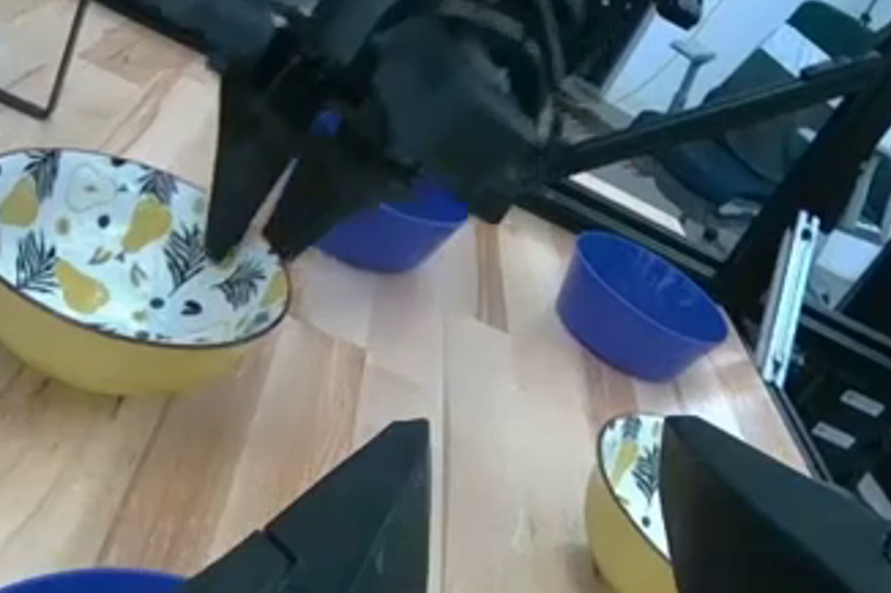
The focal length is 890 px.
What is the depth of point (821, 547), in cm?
7.1
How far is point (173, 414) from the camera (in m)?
0.347
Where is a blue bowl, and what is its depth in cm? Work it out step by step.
Position in the image: (651, 340)
Edges: (572, 264), (697, 357)
Span in the image = √((697 - 572)² + (357 - 264)²) = 156 px
Real span ≈ 10.0 cm
Distance = focal length · real span / span in the image = 890 · 10.0 / 156 = 57.1 cm
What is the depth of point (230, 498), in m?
0.326
